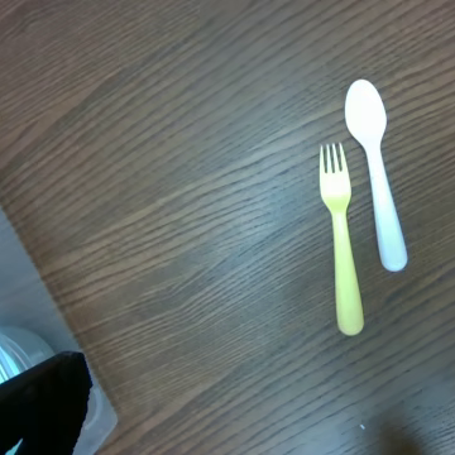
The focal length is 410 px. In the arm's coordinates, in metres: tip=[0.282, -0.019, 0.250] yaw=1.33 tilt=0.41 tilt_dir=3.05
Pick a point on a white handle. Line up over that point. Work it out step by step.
White handle: pixel (388, 228)
Where the gripper would land: (297, 260)
Gap right in the image ≈ 0.076 m
Gap up in the image ≈ 0.029 m
Image right, in the arm's axes = (cos(yaw), sin(yaw)) = (cos(1.33), sin(1.33)) = (0.238, 0.971)
Image up, in the arm's axes = (-sin(yaw), cos(yaw)) = (-0.971, 0.238)
Move = gap right × image right + gap up × image up = 0.076 × (0.238, 0.971) + 0.029 × (-0.971, 0.238) = (-0.010, 0.081) m
New position = tip + move = (0.282, -0.019) + (-0.010, 0.081) = (0.272, 0.062) m
Distance to move = √((-0.010)² + 0.081²) = 0.082 m
Already lined up (within 0.02 m)? 0.082 ≥ 0.02, so no
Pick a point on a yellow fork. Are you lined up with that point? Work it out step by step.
Yellow fork: pixel (335, 181)
Where the gripper would land: (297, 260)
Gap right in the image ≈ 0.032 m
Gap up in the image ≈ 0.068 m
Image right, in the arm's axes = (cos(yaw), sin(yaw)) = (cos(1.33), sin(1.33)) = (0.238, 0.971)
Image up, in the arm's axes = (-sin(yaw), cos(yaw)) = (-0.971, 0.238)
Move = gap right × image right + gap up × image up = 0.032 × (0.238, 0.971) + 0.068 × (-0.971, 0.238) = (-0.058, 0.047) m
New position = tip + move = (0.282, -0.019) + (-0.058, 0.047) = (0.224, 0.028) m
Distance to move = √((-0.058)² + 0.047²) = 0.075 m
Lined up (within 0.02 m)? 0.075 ≥ 0.02, so no
